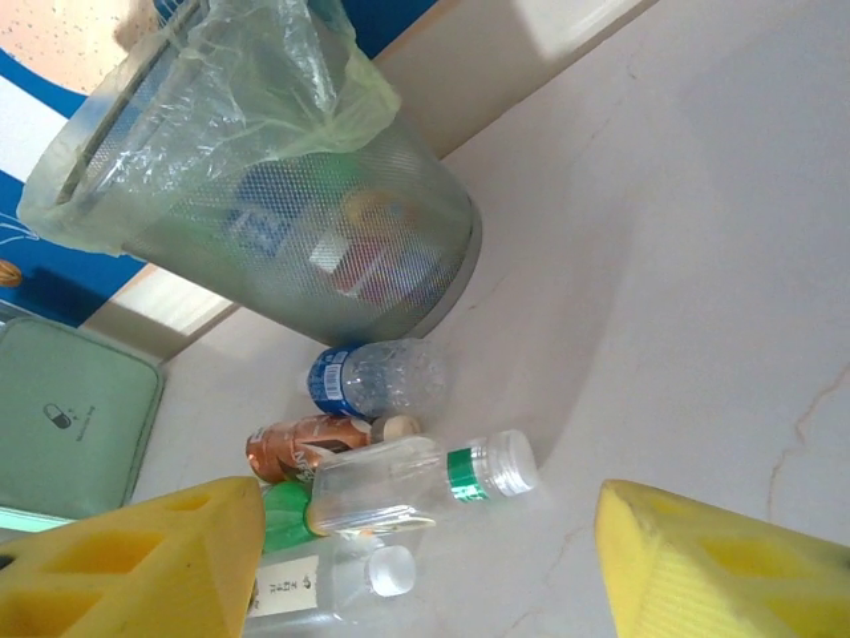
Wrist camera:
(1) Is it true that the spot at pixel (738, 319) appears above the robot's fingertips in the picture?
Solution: yes
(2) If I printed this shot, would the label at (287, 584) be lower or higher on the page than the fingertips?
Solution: lower
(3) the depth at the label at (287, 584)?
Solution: about 0.371 m
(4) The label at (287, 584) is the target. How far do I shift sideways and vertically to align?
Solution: left by 0.100 m, down by 0.264 m
